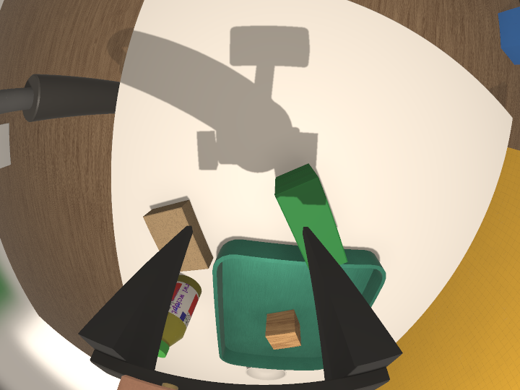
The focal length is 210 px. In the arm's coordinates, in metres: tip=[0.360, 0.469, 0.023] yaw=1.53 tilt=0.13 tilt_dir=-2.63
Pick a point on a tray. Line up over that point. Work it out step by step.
Tray: pixel (276, 293)
Where the gripper would land: (259, 183)
Offset right in the image: about 0.025 m
Offset up in the image: about -0.161 m
Image right, in the arm's axes = (cos(yaw), sin(yaw)) = (cos(1.53), sin(1.53)) = (0.041, 0.999)
Image up, in the arm's axes = (-sin(yaw), cos(yaw)) = (-0.999, 0.041)
Move = offset right * image right + offset up * image up = 0.025 * (0.041, 0.999) + (-0.161) * (-0.999, 0.041) = (0.162, 0.018) m
Target = tip + move = (0.360, 0.469) + (0.162, 0.018) = (0.522, 0.487) m
Distance to move = sqrt(0.162^2 + 0.018^2) = 0.163 m
Lined up already (within 0.02 m)? 0.163 >= 0.02, so no
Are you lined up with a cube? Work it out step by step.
Cube: pixel (283, 329)
Where the gripper would land: (259, 183)
Offset right in the image: about 0.037 m
Offset up in the image: about -0.202 m
Image right, in the arm's axes = (cos(yaw), sin(yaw)) = (cos(1.53), sin(1.53)) = (0.041, 0.999)
Image up, in the arm's axes = (-sin(yaw), cos(yaw)) = (-0.999, 0.041)
Move = offset right * image right + offset up * image up = 0.037 * (0.041, 0.999) + (-0.202) * (-0.999, 0.041) = (0.203, 0.029) m
Target = tip + move = (0.360, 0.469) + (0.203, 0.029) = (0.563, 0.498) m
Distance to move = sqrt(0.203^2 + 0.029^2) = 0.205 m
Lined up (within 0.02 m)? 0.205 >= 0.02, so no
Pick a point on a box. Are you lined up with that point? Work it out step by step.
Box: pixel (172, 224)
Where the gripper would land: (259, 183)
Offset right in the image: about -0.098 m
Offset up in the image: about -0.044 m
Image right, in the arm's axes = (cos(yaw), sin(yaw)) = (cos(1.53), sin(1.53)) = (0.041, 0.999)
Image up, in the arm's axes = (-sin(yaw), cos(yaw)) = (-0.999, 0.041)
Move = offset right * image right + offset up * image up = -0.098 * (0.041, 0.999) + (-0.044) * (-0.999, 0.041) = (0.040, -0.100) m
Target = tip + move = (0.360, 0.469) + (0.040, -0.100) = (0.400, 0.369) m
Distance to move = sqrt(0.040^2 + (-0.100)^2) = 0.108 m
Lined up (within 0.02 m)? 0.108 >= 0.02, so no
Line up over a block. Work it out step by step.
Block: pixel (308, 210)
Where the gripper would land: (259, 183)
Offset right in the image: about 0.046 m
Offset up in the image: about -0.005 m
Image right, in the arm's axes = (cos(yaw), sin(yaw)) = (cos(1.53), sin(1.53)) = (0.041, 0.999)
Image up, in the arm's axes = (-sin(yaw), cos(yaw)) = (-0.999, 0.041)
Move = offset right * image right + offset up * image up = 0.046 * (0.041, 0.999) + (-0.005) * (-0.999, 0.041) = (0.007, 0.046) m
Target = tip + move = (0.360, 0.469) + (0.007, 0.046) = (0.367, 0.515) m
Distance to move = sqrt(0.007^2 + 0.046^2) = 0.047 m
Lined up already (within 0.02 m)? 0.047 >= 0.02, so no
